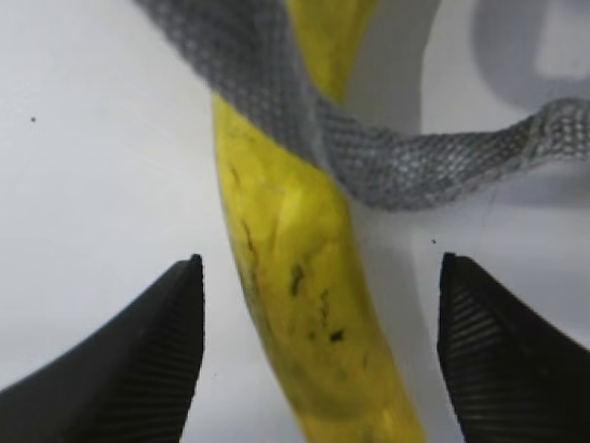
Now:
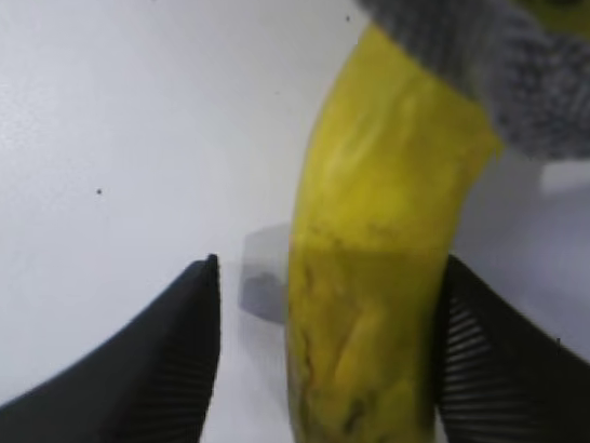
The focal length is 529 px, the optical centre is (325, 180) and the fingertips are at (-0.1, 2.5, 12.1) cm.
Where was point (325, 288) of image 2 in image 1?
[250, 180]
